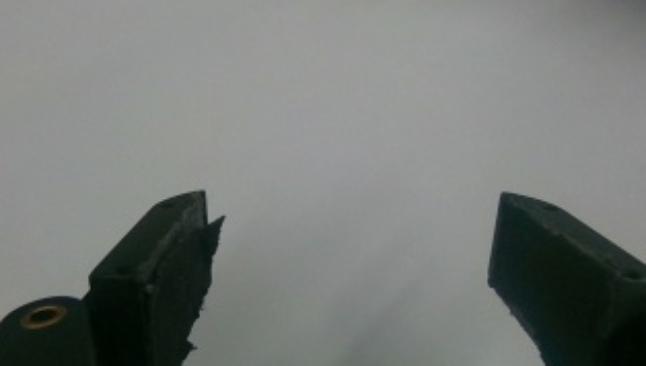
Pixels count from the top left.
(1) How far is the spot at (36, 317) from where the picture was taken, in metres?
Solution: around 0.067m
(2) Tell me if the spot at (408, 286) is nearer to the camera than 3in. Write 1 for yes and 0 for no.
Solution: 0
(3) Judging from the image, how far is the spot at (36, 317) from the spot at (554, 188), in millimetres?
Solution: around 231mm
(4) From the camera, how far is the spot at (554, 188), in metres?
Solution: around 0.230m
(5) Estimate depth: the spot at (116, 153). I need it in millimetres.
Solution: around 230mm
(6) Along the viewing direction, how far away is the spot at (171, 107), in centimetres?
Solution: around 25.3cm
